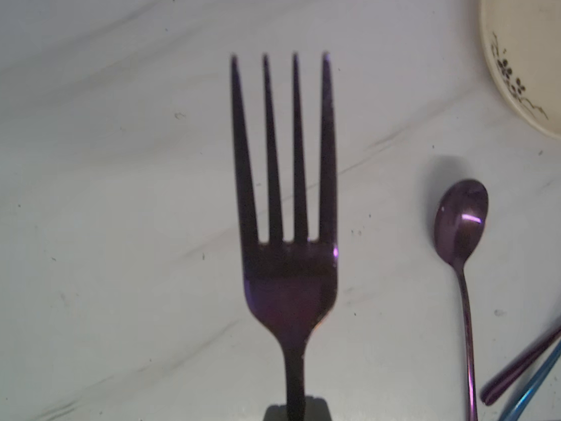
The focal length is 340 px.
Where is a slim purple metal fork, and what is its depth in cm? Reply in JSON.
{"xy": [288, 271], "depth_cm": 9.1}
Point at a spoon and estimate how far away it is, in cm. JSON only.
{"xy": [462, 212], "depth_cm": 20.7}
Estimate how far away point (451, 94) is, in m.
0.22
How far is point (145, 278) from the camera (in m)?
0.20
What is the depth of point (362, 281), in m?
0.22
